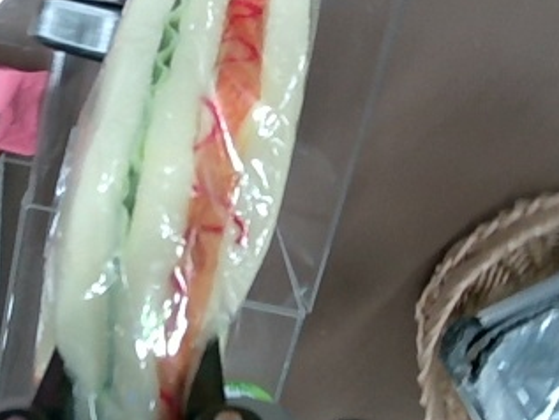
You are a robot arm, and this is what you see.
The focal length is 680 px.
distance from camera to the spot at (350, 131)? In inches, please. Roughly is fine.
It's about 19 in away.
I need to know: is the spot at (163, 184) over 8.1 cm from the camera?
yes
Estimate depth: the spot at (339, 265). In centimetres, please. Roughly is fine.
51 cm, roughly.
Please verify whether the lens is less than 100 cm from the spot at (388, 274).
yes
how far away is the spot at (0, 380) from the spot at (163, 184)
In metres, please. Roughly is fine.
Approximately 0.41 m.
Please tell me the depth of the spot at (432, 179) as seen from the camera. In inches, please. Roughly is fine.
The camera is 19 in from the spot at (432, 179).
